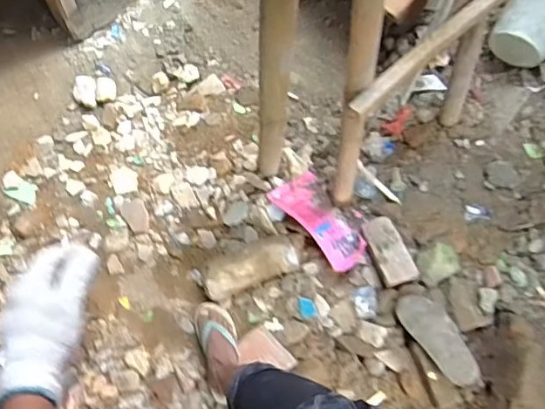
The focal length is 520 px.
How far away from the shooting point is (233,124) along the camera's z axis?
70.32 inches

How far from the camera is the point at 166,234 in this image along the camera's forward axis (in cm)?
159.4

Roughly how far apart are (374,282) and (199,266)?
0.54 m

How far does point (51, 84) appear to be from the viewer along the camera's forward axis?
1768mm

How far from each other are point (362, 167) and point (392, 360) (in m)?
0.62

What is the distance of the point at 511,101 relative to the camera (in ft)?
6.28

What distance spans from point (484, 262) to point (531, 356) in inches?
11.49

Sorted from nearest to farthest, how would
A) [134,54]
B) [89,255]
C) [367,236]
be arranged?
[89,255], [367,236], [134,54]

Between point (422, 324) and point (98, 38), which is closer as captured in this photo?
point (422, 324)

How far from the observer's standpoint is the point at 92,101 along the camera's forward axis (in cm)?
176.9

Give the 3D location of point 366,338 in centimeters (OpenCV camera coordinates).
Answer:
(26.9, 39.6, 156.2)

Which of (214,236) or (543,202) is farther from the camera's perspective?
(543,202)

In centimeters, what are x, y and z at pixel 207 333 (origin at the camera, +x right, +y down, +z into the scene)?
(-18.5, 36.4, 142.8)

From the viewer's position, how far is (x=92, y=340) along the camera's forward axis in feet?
4.80

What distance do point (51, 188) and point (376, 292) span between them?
3.593ft

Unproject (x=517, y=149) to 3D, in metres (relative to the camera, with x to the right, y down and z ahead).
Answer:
(0.771, -0.170, 1.838)

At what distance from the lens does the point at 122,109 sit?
178.0cm

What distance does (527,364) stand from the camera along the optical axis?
1.54m

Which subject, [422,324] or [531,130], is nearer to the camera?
[422,324]

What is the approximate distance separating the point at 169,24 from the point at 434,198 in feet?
3.66

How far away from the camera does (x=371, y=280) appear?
65.12 inches

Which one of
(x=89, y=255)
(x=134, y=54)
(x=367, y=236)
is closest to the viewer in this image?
(x=89, y=255)

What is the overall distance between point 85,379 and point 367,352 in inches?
32.74
